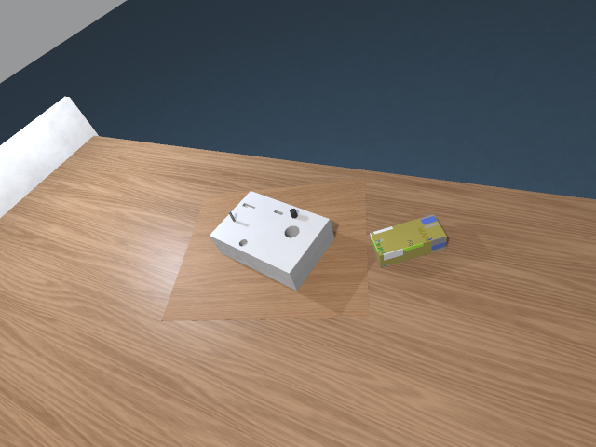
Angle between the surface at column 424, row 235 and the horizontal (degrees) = 0
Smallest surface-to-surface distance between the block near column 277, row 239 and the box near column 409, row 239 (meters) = 0.063
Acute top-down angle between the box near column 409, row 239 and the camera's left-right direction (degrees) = 11
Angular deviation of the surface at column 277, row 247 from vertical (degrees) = 90
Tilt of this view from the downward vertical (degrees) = 43
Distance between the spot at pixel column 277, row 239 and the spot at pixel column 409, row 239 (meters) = 0.199
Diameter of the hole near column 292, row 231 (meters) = 0.025
